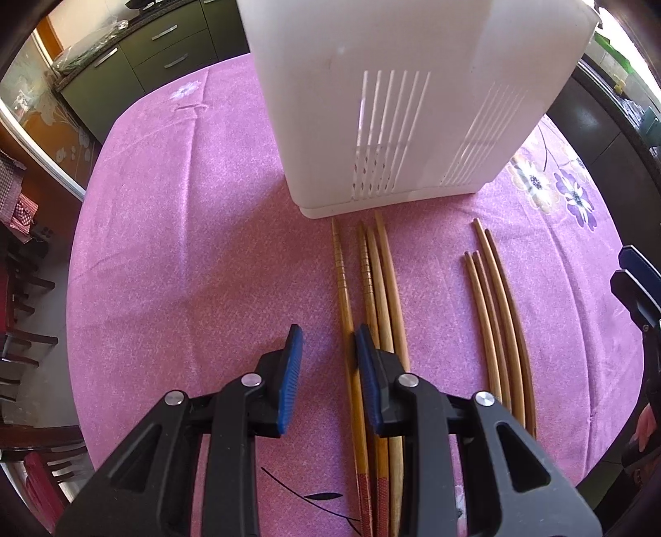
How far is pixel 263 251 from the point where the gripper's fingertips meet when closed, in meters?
0.061

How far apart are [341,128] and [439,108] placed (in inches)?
1.54

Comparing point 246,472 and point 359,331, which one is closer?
point 246,472

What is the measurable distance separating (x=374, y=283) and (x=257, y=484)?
0.136 m

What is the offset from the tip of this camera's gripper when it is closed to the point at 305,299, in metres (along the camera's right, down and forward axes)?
(-0.012, -0.020, 0.005)

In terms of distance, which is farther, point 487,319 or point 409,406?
point 487,319

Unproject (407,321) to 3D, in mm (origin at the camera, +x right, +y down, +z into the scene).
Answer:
(43, 28, 130)

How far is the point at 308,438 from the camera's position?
0.369 feet

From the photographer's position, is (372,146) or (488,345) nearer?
(372,146)

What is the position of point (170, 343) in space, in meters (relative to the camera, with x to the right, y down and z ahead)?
(-0.095, 0.044, 0.128)

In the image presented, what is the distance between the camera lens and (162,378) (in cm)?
12.2

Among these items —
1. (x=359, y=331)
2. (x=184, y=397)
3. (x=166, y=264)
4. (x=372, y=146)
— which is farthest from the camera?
(x=166, y=264)

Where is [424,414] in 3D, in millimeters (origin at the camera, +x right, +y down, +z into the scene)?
(28, 41, 61)

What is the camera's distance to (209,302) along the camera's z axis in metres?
0.136

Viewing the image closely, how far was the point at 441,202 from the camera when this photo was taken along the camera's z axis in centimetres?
15.2

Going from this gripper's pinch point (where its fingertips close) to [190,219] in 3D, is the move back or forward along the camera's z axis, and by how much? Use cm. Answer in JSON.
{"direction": "forward", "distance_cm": 2.4}

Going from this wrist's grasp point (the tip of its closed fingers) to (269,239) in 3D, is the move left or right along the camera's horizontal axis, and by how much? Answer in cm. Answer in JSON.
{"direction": "left", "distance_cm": 3.4}

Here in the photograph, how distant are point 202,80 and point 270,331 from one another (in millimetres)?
309

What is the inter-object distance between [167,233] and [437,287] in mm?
179

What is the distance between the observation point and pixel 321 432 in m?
0.113

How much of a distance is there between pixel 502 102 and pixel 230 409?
153mm

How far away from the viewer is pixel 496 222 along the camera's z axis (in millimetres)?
147

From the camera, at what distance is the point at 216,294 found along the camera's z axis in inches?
5.41

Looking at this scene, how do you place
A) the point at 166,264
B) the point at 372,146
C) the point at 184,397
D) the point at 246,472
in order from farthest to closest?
the point at 166,264 → the point at 372,146 → the point at 184,397 → the point at 246,472

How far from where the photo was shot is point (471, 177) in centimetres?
13.1

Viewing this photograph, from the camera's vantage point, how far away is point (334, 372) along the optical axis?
0.123 m

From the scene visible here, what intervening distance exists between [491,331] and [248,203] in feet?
0.560
